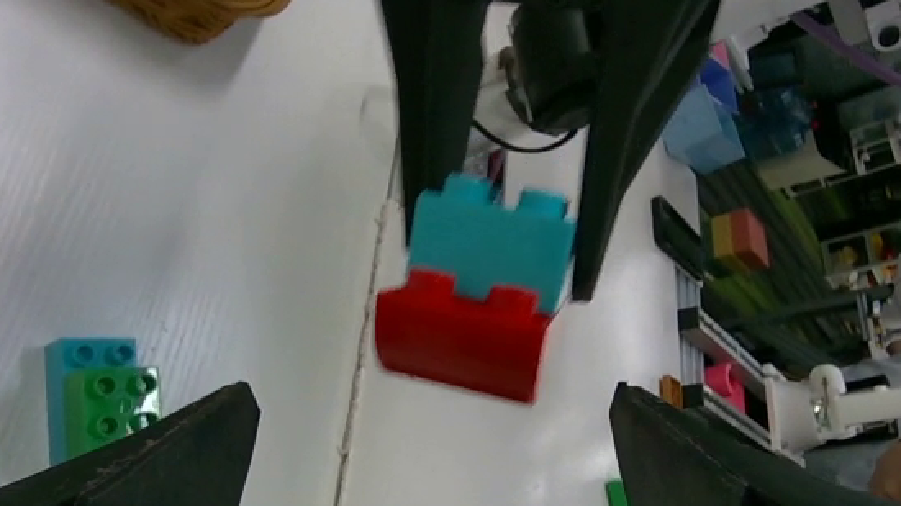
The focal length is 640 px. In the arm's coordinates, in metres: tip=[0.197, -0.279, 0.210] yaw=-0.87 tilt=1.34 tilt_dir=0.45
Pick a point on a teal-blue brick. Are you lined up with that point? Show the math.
Teal-blue brick: at (477, 239)
Where the gripper would land if lowered straight down: (102, 479)
Offset right in the image: about -0.016 m (measured parallel to the ground, though from here the point appears right of the landing spot)
Offset up in the image: about 0.024 m
Image right, in the arm's axes = (cos(yaw), sin(yaw)) = (cos(-0.87), sin(-0.87)) = (0.645, -0.764)
Image up, in the arm's axes = (-sin(yaw), cos(yaw)) = (0.764, 0.645)
Move = offset right * image right + offset up * image up = -0.016 * (0.645, -0.764) + 0.024 * (0.764, 0.645) = (0.008, 0.028) m
Target = tip + move = (0.197, -0.279) + (0.008, 0.028) = (0.205, -0.251) m
Distance to move = sqrt(0.008^2 + 0.028^2) = 0.029 m
Lined up (within 0.02 m)? 0.029 >= 0.02, so no
